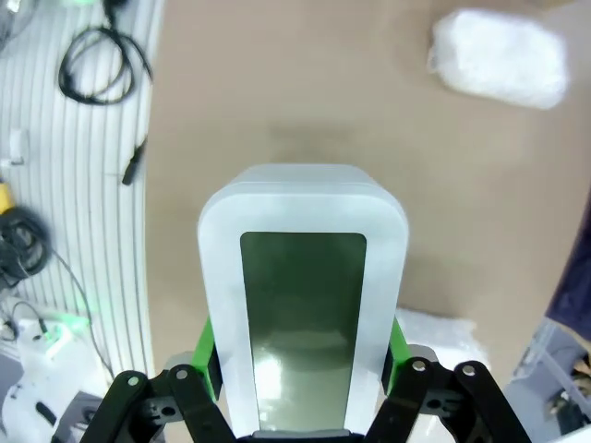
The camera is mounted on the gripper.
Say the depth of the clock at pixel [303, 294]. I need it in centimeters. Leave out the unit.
10.2
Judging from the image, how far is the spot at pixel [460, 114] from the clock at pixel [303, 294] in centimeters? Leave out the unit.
32.8
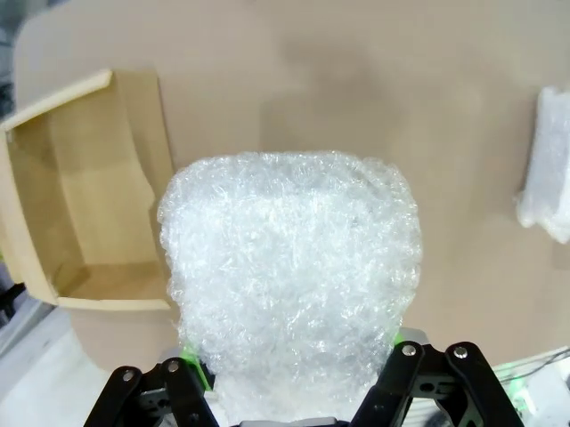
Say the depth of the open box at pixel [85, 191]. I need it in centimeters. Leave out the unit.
37.2
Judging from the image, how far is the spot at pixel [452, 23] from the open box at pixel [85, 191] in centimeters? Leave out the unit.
49.2
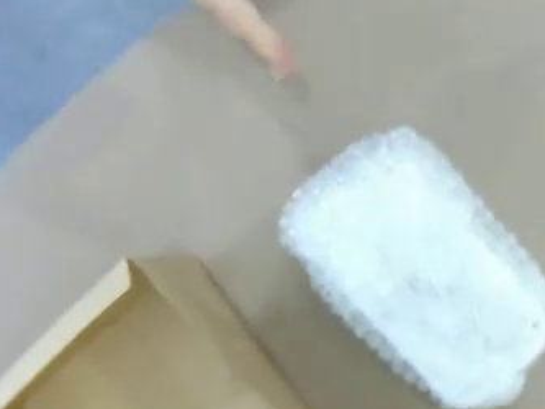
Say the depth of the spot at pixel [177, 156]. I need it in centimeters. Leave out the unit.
38.5
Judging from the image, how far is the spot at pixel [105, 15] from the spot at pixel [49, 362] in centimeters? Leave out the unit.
136.4
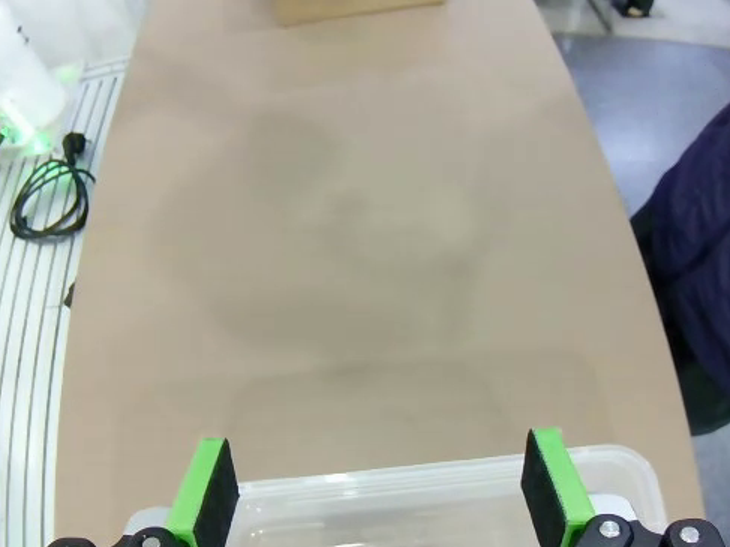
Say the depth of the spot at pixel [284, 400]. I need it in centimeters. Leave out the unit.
46.7
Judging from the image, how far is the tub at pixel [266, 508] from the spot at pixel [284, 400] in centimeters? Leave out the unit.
12.2
